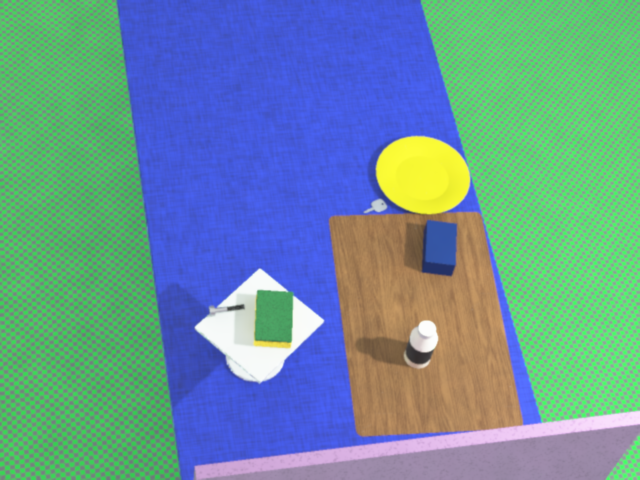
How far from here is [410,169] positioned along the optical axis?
8.887 ft

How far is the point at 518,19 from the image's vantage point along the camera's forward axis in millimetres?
4130

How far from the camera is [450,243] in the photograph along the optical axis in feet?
8.465

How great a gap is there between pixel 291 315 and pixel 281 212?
341 mm

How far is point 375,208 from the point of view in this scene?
2.650 metres

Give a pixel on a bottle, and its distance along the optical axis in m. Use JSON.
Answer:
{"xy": [421, 345], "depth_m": 2.411}

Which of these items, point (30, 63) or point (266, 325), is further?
point (30, 63)

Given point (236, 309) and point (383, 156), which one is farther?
point (383, 156)

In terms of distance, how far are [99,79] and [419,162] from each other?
140.9cm

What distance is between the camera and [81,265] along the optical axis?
11.498 feet

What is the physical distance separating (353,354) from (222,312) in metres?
0.273

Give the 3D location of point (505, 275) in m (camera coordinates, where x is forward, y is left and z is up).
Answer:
(3.628, -0.490, -0.094)

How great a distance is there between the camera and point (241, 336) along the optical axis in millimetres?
2336

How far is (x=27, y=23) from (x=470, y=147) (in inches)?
51.42

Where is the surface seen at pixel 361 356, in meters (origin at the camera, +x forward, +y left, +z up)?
(2.475, -0.075, -0.210)

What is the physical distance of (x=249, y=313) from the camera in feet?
7.748

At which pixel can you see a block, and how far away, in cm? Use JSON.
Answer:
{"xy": [439, 248], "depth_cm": 257.1}

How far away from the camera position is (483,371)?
8.156 feet
